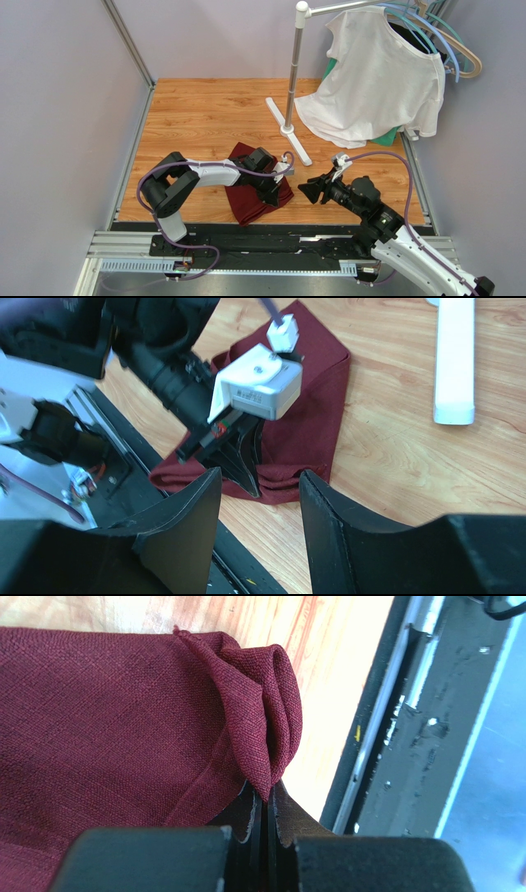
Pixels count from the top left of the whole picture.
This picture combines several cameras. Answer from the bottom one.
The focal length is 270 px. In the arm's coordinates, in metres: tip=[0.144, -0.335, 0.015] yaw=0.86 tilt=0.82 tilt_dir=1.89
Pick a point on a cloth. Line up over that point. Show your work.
Cloth: at (92, 719)
Going straight down, the gripper lands at: (260, 777)
Offset right in the image ~ -0.078 m
Offset up in the image ~ 0.037 m
Image right, in the arm's axes = (cos(yaw), sin(yaw)) = (cos(0.86), sin(0.86)) = (0.652, 0.758)
Image up, in the arm's axes = (-sin(yaw), cos(yaw)) = (-0.758, 0.652)
Move = offset right * image right + offset up * image up = -0.078 * (0.652, 0.758) + 0.037 * (-0.758, 0.652) = (-0.079, -0.035) m
Target = tip + move = (0.144, -0.335) + (-0.079, -0.035) = (0.065, -0.370) m
Distance to move = sqrt((-0.079)**2 + (-0.035)**2) = 0.086 m
Lined up before moving (within 0.02 m)? 0.086 >= 0.02, so no
